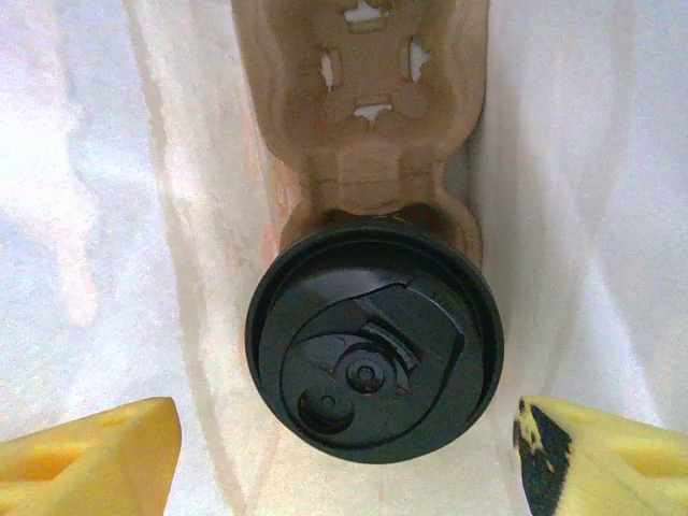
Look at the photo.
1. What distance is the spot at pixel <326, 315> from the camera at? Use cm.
Approx. 13.2 cm
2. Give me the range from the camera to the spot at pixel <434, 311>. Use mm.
Approx. 124 mm
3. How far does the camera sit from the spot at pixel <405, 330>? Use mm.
Approx. 128 mm
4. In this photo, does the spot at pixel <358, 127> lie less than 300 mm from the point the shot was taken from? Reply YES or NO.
YES
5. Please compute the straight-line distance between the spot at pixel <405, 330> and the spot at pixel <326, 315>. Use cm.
Approx. 2.5 cm
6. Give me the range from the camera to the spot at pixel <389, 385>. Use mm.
Approx. 133 mm
